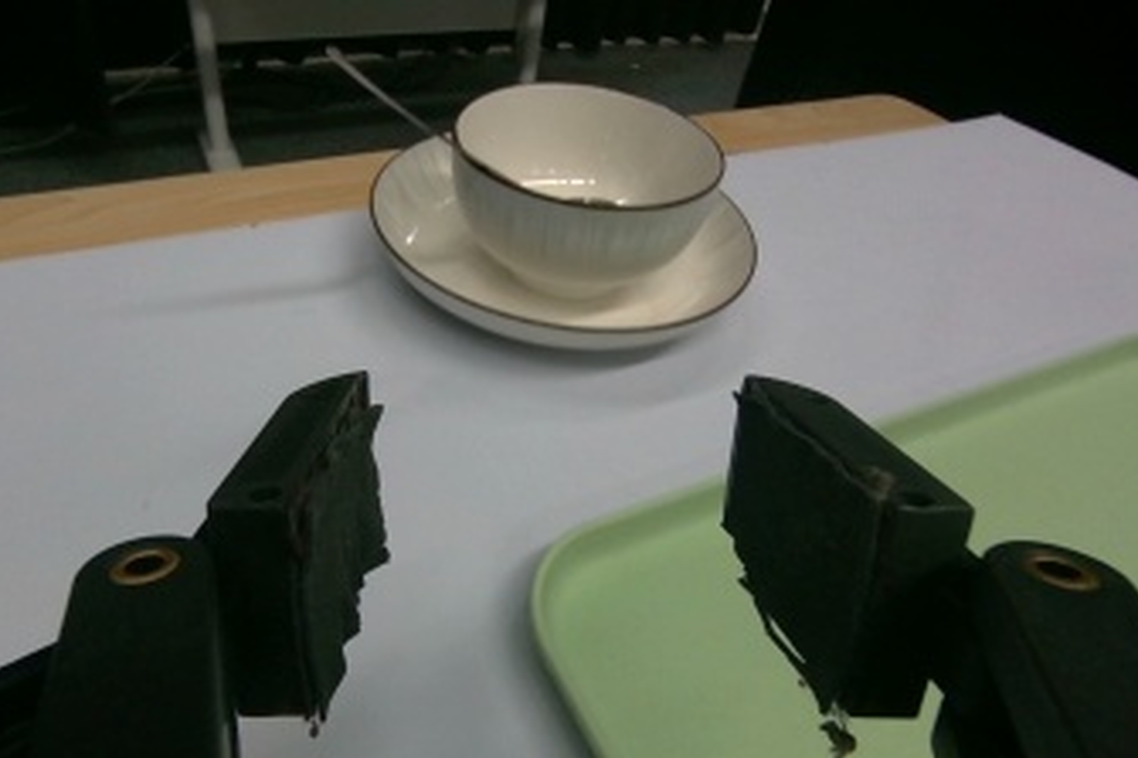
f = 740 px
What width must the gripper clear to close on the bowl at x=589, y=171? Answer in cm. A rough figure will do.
My estimate is 10 centimeters.
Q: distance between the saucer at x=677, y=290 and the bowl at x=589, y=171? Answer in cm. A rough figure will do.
About 7 centimeters apart.
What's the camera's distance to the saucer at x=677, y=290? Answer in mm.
It's about 339 millimeters away.
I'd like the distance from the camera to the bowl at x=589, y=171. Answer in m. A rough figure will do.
That's 0.36 meters.
